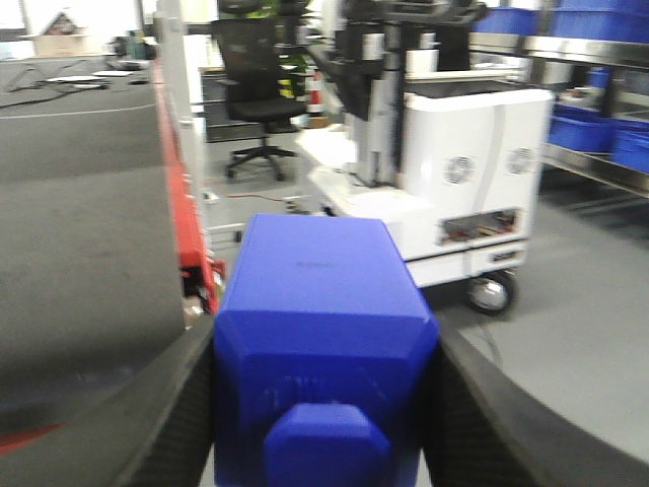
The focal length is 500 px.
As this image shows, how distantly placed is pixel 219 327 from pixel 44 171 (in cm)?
116.7

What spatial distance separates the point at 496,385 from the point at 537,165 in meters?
1.823

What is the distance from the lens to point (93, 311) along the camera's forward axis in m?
0.600

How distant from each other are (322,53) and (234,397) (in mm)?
1876

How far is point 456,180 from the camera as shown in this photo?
1.664 m

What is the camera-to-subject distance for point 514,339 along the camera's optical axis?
6.033 feet

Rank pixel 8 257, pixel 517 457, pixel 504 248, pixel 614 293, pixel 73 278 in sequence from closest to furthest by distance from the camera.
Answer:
pixel 517 457
pixel 73 278
pixel 8 257
pixel 504 248
pixel 614 293

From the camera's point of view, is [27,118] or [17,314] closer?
[17,314]

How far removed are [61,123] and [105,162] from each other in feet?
1.877

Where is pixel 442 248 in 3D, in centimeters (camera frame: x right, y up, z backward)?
(40.7, -6.8, -175.9)

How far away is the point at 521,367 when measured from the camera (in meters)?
1.694

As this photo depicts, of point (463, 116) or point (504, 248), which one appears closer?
point (463, 116)

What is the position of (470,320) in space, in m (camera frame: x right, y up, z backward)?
(0.557, -0.354, -1.955)

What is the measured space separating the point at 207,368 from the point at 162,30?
3.565 feet

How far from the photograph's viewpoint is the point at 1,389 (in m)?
0.538

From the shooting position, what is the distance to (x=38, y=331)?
0.570 meters

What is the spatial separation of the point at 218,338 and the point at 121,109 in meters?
1.877

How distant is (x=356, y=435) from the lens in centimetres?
9.1

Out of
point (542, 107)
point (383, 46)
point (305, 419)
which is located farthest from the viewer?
point (542, 107)

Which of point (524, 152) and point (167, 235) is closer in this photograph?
point (167, 235)

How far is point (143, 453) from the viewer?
2.66 inches

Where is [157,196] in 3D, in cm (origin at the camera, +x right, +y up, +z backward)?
(-31.6, 6.1, -94.6)

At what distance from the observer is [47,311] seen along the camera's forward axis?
0.598 m
